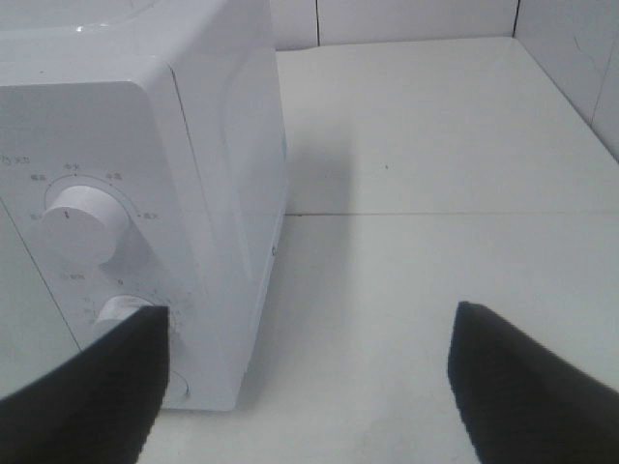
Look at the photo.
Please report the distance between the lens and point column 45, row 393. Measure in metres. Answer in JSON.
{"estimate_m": 0.077}

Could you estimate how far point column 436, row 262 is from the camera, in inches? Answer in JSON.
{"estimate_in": 18.4}

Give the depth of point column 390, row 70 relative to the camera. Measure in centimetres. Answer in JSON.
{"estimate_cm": 87.9}

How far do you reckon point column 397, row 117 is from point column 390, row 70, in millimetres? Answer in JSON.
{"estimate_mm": 194}

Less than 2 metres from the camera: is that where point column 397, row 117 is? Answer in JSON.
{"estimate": true}

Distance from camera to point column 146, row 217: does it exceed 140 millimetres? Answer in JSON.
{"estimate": true}

